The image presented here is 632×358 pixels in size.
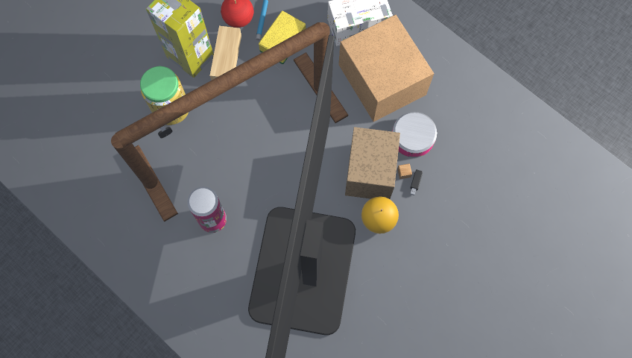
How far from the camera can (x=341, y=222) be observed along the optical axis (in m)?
1.34

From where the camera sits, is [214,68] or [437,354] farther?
[214,68]

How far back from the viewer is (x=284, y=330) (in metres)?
1.00

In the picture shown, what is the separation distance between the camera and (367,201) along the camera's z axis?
4.484 ft

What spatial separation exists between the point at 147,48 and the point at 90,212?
0.36 meters

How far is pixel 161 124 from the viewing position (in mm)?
1152

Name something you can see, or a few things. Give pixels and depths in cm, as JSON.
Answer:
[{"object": "jar", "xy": [161, 89], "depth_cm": 130.0}, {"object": "box", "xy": [372, 163], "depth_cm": 128.8}]

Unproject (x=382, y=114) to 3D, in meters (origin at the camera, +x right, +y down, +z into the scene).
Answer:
(0.131, -0.126, 1.401)

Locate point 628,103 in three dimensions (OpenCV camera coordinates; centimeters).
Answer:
(102.5, -24.8, 234.1)

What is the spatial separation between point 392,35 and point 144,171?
529 mm

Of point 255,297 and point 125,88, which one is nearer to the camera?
point 255,297

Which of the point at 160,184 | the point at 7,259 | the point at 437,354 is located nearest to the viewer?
the point at 437,354

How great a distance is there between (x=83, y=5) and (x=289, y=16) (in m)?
0.44

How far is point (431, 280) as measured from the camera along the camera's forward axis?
1322mm

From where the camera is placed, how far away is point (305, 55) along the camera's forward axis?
1444mm

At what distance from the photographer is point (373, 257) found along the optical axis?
1334 millimetres

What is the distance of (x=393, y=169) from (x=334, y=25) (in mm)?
333

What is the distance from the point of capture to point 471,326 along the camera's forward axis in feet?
4.25
